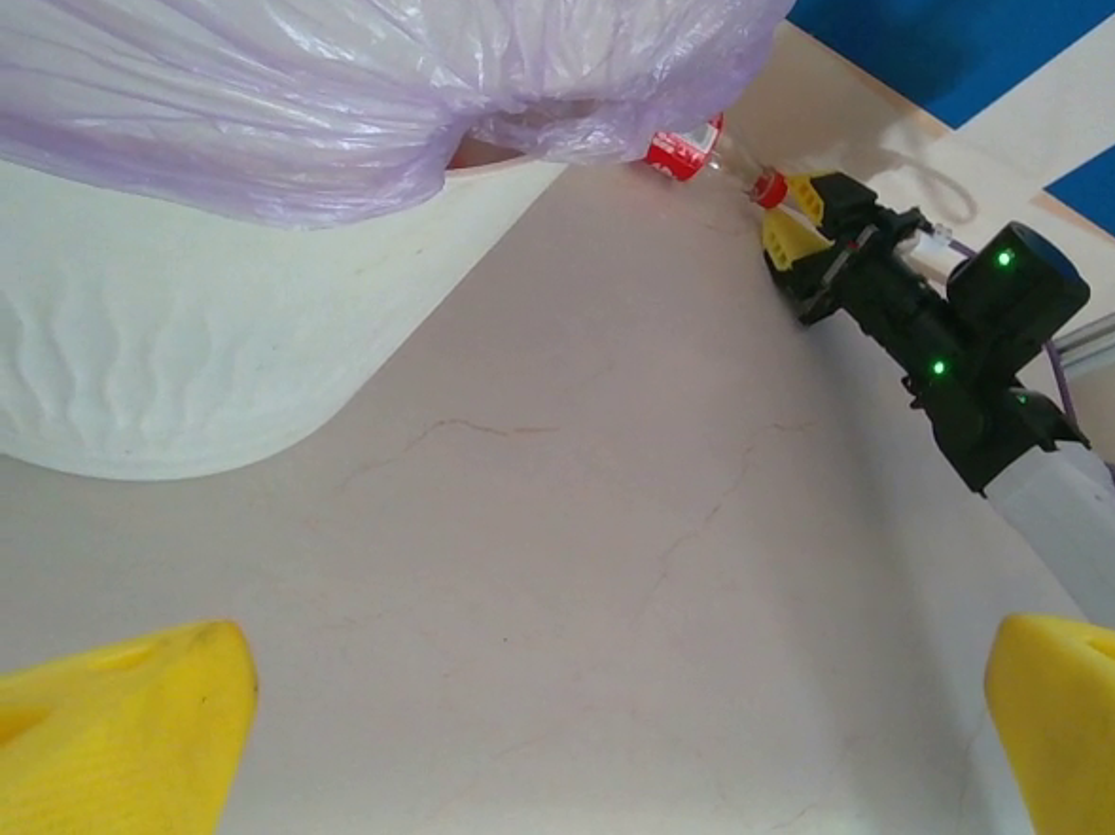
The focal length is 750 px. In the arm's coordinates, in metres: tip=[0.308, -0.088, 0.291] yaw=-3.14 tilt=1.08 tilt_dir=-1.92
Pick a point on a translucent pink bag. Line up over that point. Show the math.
Translucent pink bag: pixel (288, 76)
Where the gripper would land: (244, 763)
Offset right in the picture ≈ -0.055 m (measured parallel to the ground, though from here the point appears right of the landing spot)
Offset up in the picture ≈ 0.077 m
Picture right, in the arm's axes = (cos(yaw), sin(yaw)) = (cos(-3.14), sin(-3.14)) = (-1.000, -0.002)
Picture up, in the arm's axes = (-sin(yaw), cos(yaw)) = (0.002, -1.000)
Move = offset right × picture right + offset up × picture up = -0.055 × (-1.000, -0.002) + 0.077 × (0.002, -1.000) = (0.055, -0.077) m
New position = tip + move = (0.308, -0.088) + (0.055, -0.077) = (0.363, -0.165) m
Distance to move = √(0.055² + (-0.077)²) = 0.095 m
Lined up before moving (within 0.02 m)? 0.095 ≥ 0.02, so no
